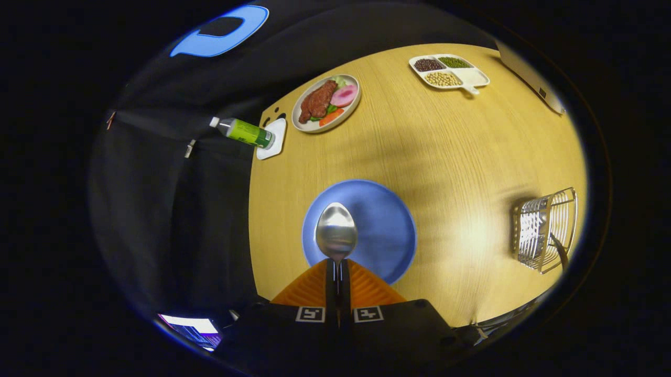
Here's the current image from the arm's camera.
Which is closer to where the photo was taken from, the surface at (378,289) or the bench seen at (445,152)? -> the surface at (378,289)
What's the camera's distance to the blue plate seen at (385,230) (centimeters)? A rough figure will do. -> 25 centimeters
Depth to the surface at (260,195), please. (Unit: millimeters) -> 475 millimeters
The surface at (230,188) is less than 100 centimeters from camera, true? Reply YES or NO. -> YES
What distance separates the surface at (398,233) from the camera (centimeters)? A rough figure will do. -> 24 centimeters
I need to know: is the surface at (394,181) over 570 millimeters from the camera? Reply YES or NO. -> NO
